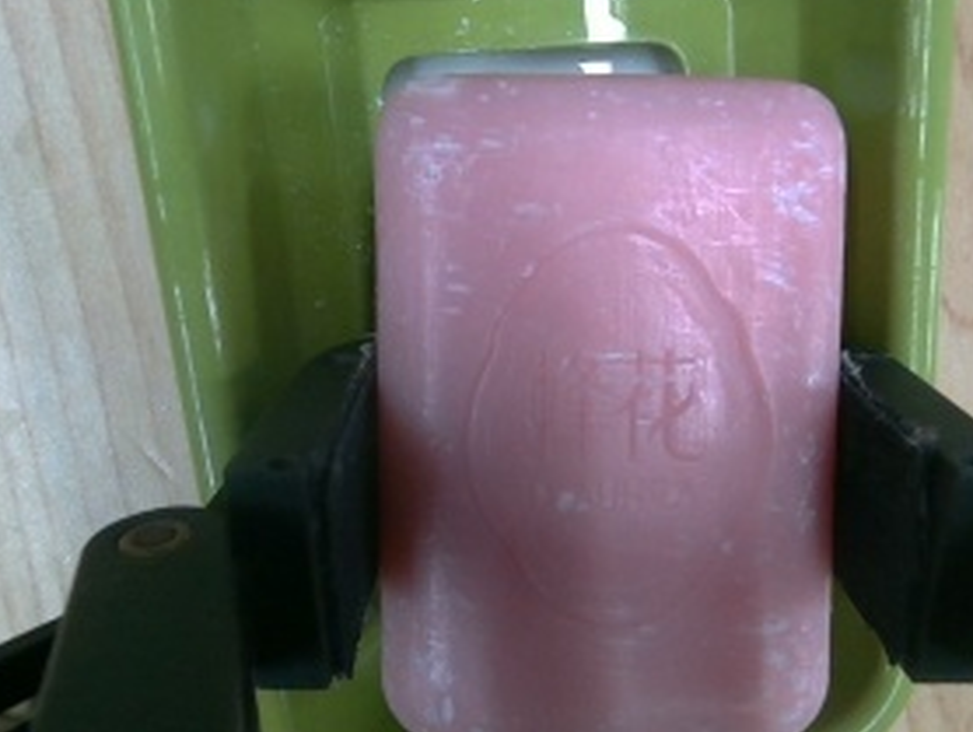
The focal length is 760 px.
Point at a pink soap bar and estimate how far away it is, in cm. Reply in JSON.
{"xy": [610, 204], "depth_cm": 7.4}
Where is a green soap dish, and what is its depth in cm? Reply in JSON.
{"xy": [267, 36], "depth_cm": 9.4}
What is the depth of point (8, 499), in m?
0.122
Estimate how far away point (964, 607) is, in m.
0.073
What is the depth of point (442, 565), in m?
0.081
